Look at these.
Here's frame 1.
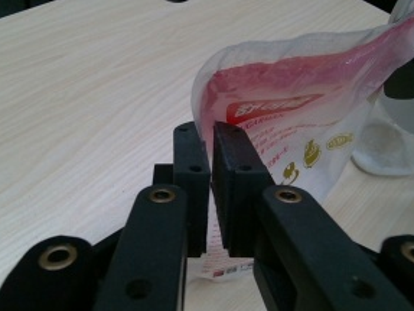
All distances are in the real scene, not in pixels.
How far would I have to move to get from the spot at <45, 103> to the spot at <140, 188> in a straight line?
about 14.5 cm
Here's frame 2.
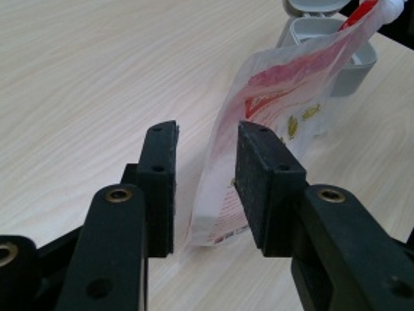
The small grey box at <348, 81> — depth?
about 28.7 cm
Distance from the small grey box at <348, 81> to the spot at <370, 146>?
about 11.7 cm
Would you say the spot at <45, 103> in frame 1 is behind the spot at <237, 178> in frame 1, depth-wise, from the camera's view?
yep
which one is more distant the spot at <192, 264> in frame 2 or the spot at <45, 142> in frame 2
the spot at <45, 142> in frame 2
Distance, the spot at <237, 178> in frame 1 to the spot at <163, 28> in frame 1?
about 38.8 cm
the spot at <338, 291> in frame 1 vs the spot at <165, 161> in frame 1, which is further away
the spot at <165, 161> in frame 1
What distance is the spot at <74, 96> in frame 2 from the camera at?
about 34.3 cm
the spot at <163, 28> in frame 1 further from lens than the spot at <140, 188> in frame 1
yep
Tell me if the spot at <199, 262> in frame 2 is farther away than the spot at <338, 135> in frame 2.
nope
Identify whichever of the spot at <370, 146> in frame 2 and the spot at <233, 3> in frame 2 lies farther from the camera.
the spot at <233, 3> in frame 2
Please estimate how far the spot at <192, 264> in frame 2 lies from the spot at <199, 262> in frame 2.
about 0.6 cm
